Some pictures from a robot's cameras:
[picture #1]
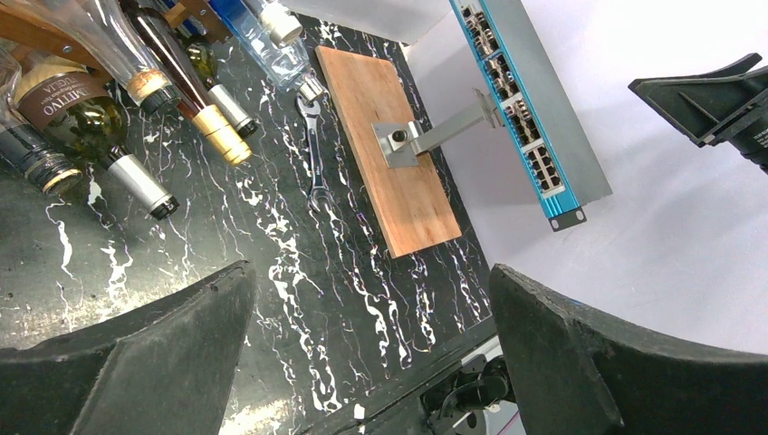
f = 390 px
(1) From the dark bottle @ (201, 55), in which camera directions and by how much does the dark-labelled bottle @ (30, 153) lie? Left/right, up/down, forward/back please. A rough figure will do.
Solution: 37 millimeters left; 153 millimeters down; 193 millimeters back
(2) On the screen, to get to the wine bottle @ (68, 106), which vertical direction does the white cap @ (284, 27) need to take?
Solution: Down
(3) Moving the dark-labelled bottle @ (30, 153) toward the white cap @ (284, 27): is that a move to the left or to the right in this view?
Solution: Right
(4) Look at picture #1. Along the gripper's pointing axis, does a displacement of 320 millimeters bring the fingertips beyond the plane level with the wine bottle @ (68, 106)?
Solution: Yes
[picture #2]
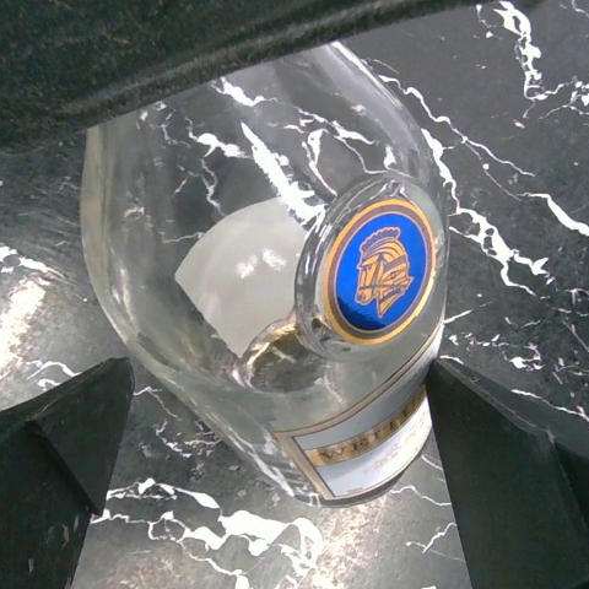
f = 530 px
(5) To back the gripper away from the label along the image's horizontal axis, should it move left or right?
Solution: Left
